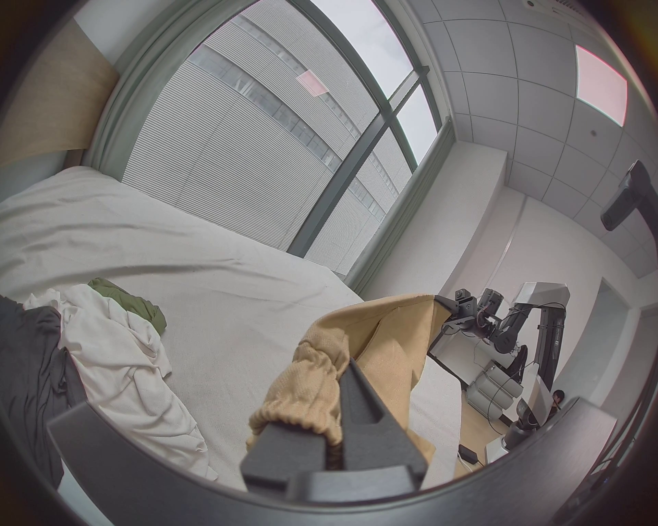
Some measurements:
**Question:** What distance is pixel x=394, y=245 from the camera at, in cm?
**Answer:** about 215.4 centimeters

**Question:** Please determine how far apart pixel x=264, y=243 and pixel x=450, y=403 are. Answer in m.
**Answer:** about 1.435 meters

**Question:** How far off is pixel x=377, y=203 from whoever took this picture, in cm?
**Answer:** about 182.6 centimeters

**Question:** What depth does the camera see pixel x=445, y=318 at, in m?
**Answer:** about 0.341 meters

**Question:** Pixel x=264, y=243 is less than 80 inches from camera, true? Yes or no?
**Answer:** yes

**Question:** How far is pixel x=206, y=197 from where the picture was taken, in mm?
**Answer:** about 944 millimeters

